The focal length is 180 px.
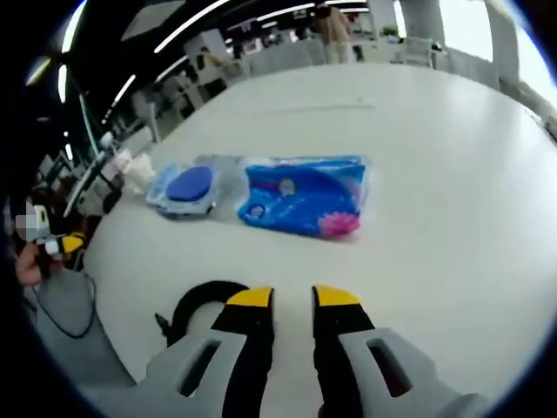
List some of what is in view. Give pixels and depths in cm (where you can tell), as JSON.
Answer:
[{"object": "pouch", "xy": [190, 187], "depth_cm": 26.1}, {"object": "blue tissue pack", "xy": [302, 198], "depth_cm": 19.1}, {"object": "black cable", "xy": [198, 305]}]

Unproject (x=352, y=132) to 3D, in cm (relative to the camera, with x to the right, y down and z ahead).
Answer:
(10.1, -11.1, 26.1)

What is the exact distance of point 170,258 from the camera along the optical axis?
0.199 metres

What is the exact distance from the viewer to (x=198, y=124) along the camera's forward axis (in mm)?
546

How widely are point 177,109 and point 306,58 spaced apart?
13.614 ft

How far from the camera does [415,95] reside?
0.313 metres

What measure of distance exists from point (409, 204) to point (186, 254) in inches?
10.17

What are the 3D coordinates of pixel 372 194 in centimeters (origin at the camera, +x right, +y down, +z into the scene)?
(9.1, -1.0, 18.1)

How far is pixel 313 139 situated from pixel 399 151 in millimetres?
131

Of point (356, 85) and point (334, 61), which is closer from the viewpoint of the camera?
point (356, 85)

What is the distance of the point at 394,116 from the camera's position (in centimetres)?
26.6

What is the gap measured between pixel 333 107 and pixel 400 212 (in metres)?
0.274

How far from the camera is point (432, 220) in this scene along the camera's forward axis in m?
0.140

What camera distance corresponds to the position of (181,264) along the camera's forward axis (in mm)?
189

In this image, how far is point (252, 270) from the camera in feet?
0.537

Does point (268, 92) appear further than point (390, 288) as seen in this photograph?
Yes

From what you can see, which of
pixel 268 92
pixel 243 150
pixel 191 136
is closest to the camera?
pixel 243 150

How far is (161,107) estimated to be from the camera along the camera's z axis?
133.94 inches
